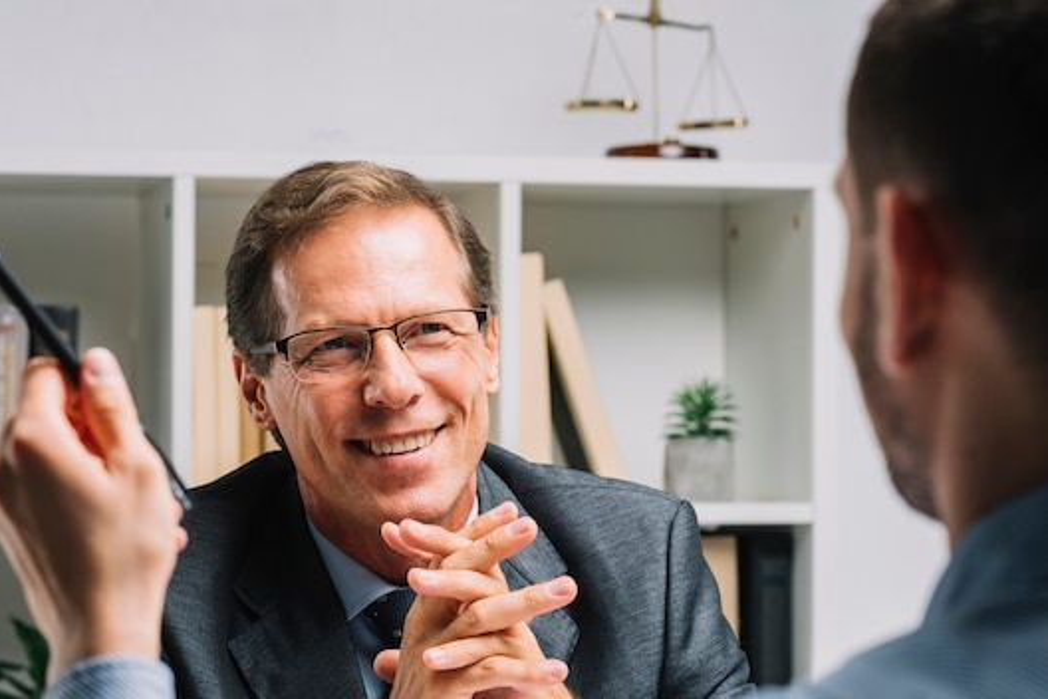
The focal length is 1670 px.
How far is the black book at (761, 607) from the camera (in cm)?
253.9
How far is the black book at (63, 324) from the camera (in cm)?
235.2
